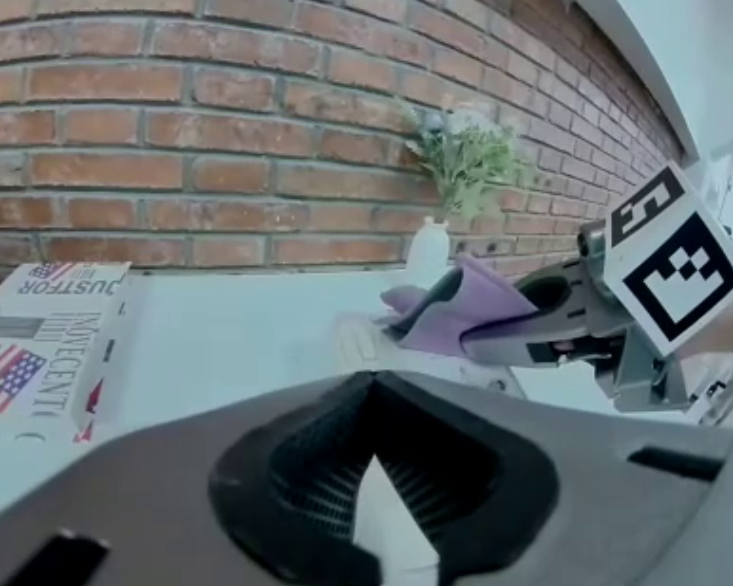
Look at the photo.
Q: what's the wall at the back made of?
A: it's a wall of reddish-orange bricks with grey mortar between them.
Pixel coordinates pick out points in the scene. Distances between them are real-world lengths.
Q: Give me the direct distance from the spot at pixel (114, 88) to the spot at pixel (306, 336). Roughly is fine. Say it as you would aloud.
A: forty centimetres
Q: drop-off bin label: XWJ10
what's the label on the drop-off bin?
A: the drop-off bin is labelled XWJ10.
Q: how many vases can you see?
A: just one
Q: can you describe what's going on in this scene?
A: a gripper with a black and white patterned cube on it is holding a purple cloth over a white table. there's a white vase with greenery and pale flowers by a brick wall, and a printed box or book with american flag designs on the left. part of another gripper fills the bottom of the view.
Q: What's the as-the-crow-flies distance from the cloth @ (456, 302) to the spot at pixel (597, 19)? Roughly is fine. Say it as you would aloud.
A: eighty-seven centimetres
